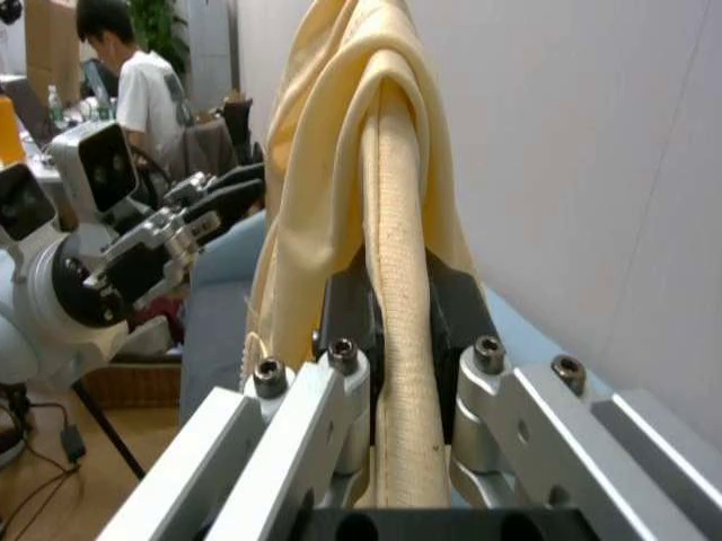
Checking: how far is the surface at (93, 244) from my camera right now, in cm? -> 27.3
distance camera the surface at (125, 211)
I need it in cm. -> 28.3
Work out how far the surface at (396, 27) is from the surface at (125, 211). I need it in cm. -> 24.2
I want to know how far the surface at (114, 244) is from the camera. I need it in cm. -> 27.4
Now find how far the surface at (19, 260) is from the surface at (360, 109). I need it in cm. -> 32.5
Which one's nearer, the surface at (323, 118) or the surface at (19, 260)? -> surface at (323, 118)
How far into the scene is the surface at (360, 109), counting from the camera, in cm? -> 13.5
